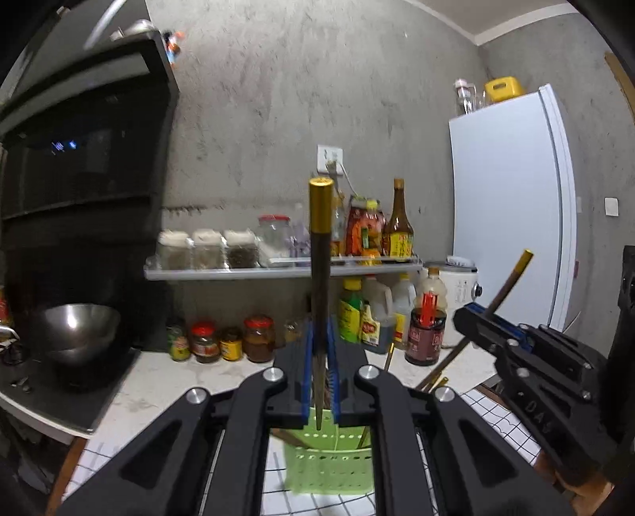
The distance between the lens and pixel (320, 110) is 70 cm.
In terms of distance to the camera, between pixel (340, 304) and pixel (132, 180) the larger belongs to pixel (340, 304).
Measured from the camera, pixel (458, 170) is 84 cm away.
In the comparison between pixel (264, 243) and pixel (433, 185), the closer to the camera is pixel (264, 243).
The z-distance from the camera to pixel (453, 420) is 5 cm.
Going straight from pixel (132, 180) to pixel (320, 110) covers 63 cm.
